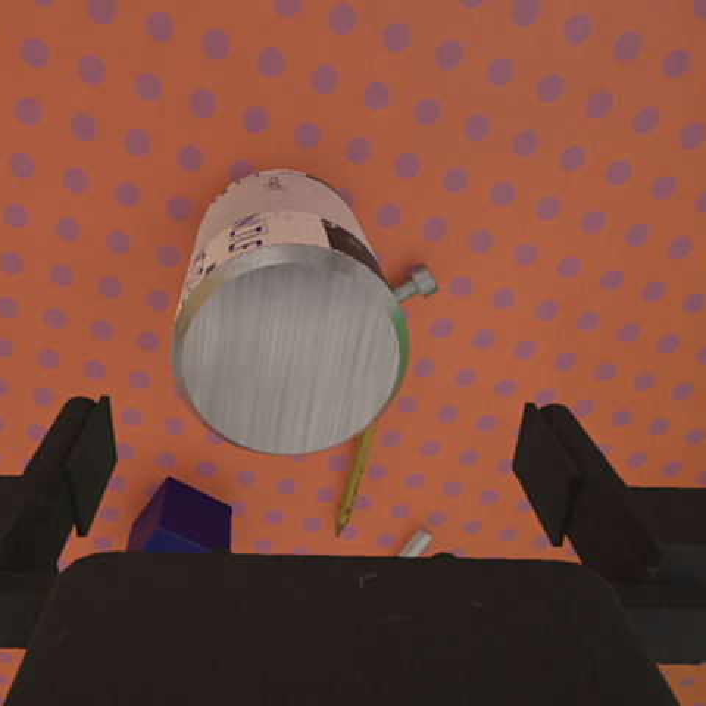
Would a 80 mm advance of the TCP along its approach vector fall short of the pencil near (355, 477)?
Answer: Yes
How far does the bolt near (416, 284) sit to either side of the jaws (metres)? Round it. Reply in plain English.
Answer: In the left-right direction, the bolt near (416, 284) is displaced from the claw by 0.05 m to the right.
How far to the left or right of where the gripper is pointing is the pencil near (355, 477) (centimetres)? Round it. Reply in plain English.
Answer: The lateral shift required before the jaws line up with the pencil near (355, 477) is 3 cm to the right.
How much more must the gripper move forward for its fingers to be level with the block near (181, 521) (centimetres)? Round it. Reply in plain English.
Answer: The remaining forward travel before the fingers are even with the block near (181, 521) is 12 cm.
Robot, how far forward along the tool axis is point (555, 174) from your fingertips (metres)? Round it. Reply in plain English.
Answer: Projected onto the approach axis, the distance from the fingertips to point (555, 174) comes to 0.16 m.
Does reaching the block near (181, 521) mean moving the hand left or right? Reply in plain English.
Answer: Relative to the gripper, the block near (181, 521) is on the left.
